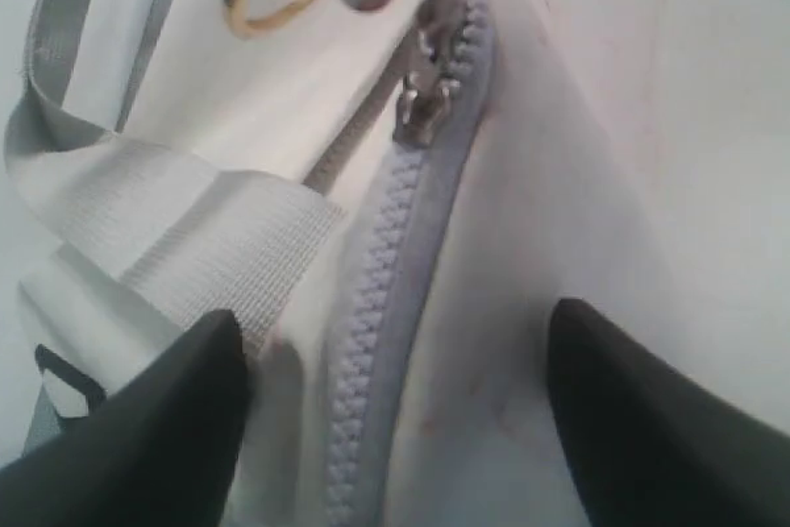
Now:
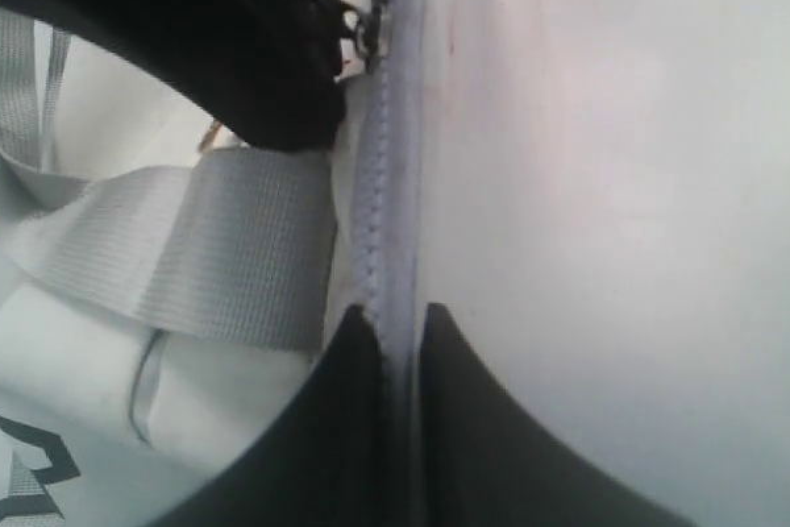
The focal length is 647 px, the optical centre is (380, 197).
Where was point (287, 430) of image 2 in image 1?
on the gripper
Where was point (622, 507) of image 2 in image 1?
on the gripper
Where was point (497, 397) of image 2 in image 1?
on the gripper
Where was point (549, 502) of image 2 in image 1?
on the gripper
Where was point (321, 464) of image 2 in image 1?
on the gripper
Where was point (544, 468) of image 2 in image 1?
on the gripper
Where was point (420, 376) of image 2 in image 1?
on the gripper
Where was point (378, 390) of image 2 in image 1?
on the gripper
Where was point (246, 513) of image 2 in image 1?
on the gripper
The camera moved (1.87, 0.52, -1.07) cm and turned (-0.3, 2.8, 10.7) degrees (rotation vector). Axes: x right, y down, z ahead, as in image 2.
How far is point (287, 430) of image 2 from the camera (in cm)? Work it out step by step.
In image 1: it moves with the camera, so can't triangulate
Estimated depth ≈ 7.9 cm
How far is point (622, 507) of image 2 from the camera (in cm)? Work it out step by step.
In image 1: it moves with the camera, so can't triangulate
Estimated depth ≈ 6.0 cm
